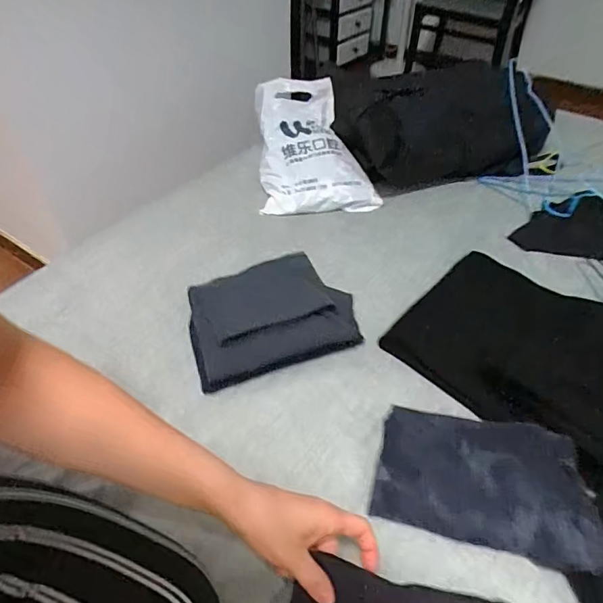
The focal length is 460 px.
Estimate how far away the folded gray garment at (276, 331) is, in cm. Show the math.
Opposite edges: (192, 350), (352, 297)
True span ≈ 23.4 cm
Span in the image = √((352 - 192)² + (350 - 297)²) = 169 px
Depth = focal length × true span / span in the image = 460 × 23.4 / 169 = 63.7 cm
